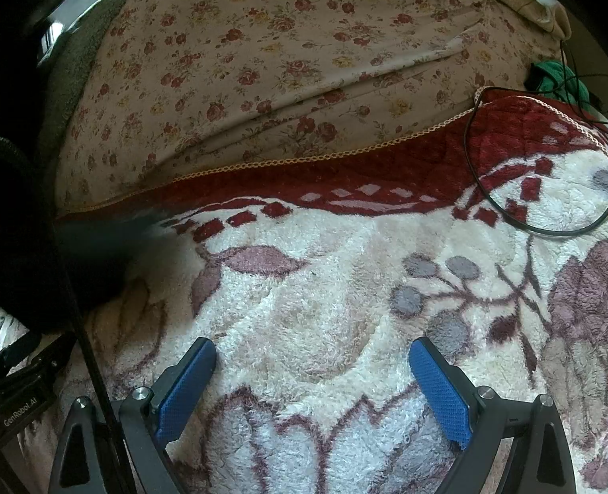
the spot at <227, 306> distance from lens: 0.142 m.
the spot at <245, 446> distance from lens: 0.081 m.
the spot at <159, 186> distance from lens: 0.308 m.
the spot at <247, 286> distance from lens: 0.152 m.
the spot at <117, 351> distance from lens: 0.116 m.
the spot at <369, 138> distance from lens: 0.275 m.
